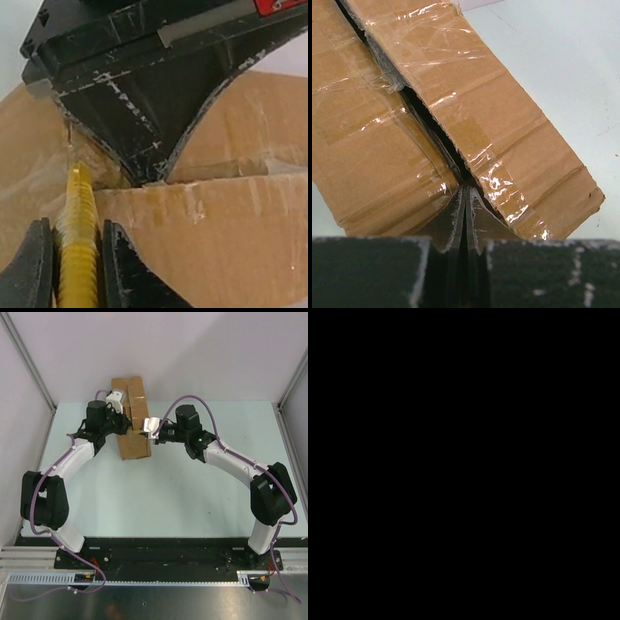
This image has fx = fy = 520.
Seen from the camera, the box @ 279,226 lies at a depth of 0.266 m.
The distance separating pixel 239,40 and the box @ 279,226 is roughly 0.125 m.
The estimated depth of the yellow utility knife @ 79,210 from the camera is 0.140 m.
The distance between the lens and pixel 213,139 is 0.268 m.
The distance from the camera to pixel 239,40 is 0.168 m.
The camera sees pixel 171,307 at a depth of 0.088 m.
